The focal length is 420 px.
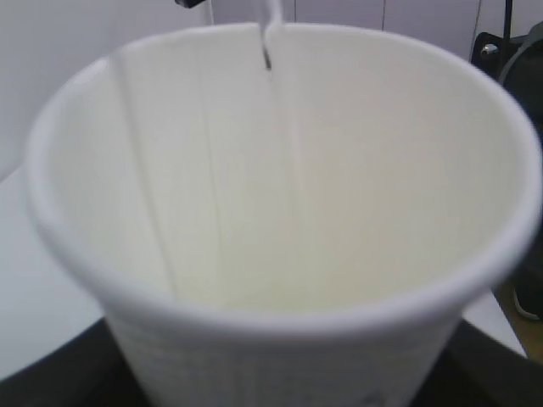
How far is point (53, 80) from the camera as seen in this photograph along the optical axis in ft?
2.040

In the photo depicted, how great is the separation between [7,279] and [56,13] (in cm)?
41.5

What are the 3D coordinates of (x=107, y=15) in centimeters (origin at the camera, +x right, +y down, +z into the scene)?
(-27.8, -29.5, 71.3)

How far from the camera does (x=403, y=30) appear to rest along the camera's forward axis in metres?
1.104

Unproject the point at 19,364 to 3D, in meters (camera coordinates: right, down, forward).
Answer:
(-0.188, 0.131, 0.315)

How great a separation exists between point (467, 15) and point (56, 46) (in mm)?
954

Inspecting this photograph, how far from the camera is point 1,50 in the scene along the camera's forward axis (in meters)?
0.546

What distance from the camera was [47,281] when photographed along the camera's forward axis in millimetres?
389

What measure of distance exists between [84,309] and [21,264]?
0.107 m

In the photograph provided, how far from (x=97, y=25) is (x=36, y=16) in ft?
0.385

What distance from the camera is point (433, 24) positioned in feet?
3.564

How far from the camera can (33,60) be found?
0.589m

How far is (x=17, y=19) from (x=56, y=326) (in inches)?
17.14

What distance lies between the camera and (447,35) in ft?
3.596

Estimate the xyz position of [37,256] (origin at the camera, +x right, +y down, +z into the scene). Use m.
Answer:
(-0.233, 0.067, 0.419)

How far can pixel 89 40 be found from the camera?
2.227ft

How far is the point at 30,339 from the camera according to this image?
0.333 m
